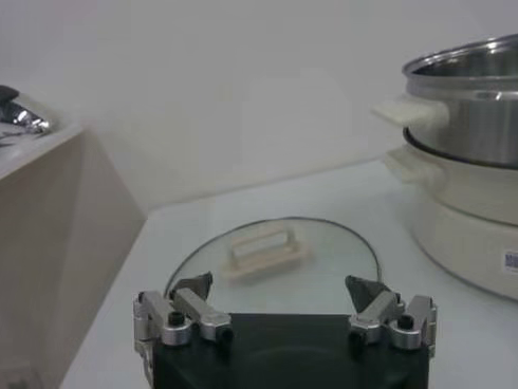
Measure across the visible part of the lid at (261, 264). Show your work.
Real size: about 27.8 cm
Opposite edges: (182, 263), (379, 266)
Size in pixels = sqrt((379 - 182)^2 + (266 - 263)^2) = 197 px
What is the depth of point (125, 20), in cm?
58.6
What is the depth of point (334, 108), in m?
0.672
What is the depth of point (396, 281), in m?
0.403
